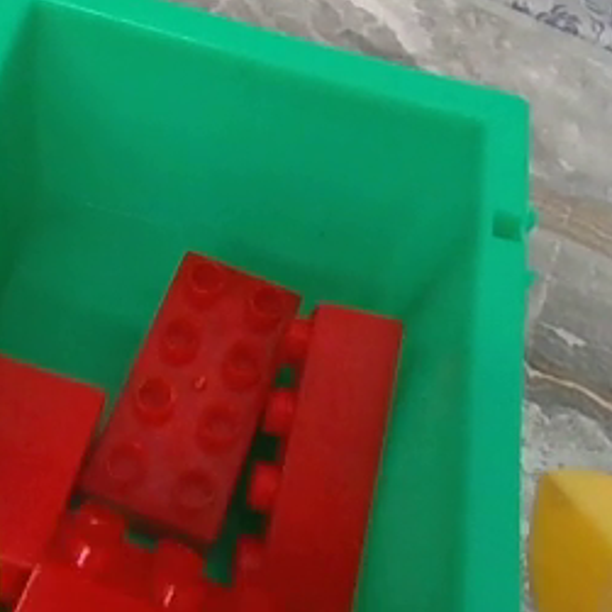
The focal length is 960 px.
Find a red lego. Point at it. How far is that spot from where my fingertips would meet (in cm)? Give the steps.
Where the fingertips would meet: pixel (260, 525), depth ≈ 9.3 cm
Red lego: pixel (167, 457), depth ≈ 20.7 cm
Ahead = object depth - fingertip depth = 20.7 - 9.3 = 11.4 cm
Right of the fingertips ≈ -1.9 cm
Down from the fingertips ≈ 2.8 cm
Straight-line distance = √(ahead² + right² + down²) = √(11.4² + (-1.9)² + 2.8²) = 11.9 cm
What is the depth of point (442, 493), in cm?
16.9
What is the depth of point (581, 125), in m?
0.313
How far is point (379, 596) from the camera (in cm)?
18.5
